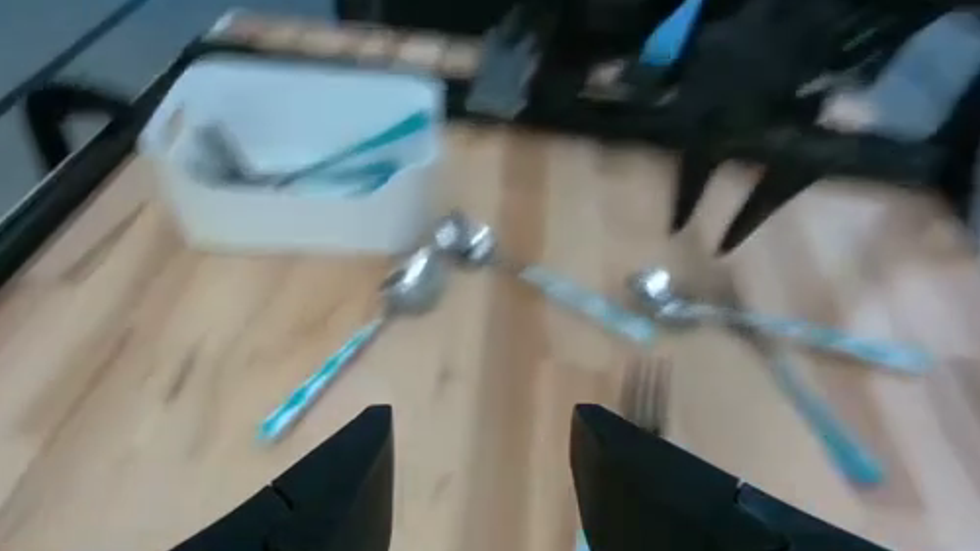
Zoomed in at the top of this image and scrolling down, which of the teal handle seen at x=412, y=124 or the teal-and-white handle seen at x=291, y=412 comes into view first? the teal handle
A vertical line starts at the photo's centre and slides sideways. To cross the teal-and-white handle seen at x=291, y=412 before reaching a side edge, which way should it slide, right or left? left
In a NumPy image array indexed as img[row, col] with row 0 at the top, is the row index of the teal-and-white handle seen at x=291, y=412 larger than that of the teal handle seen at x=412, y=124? yes
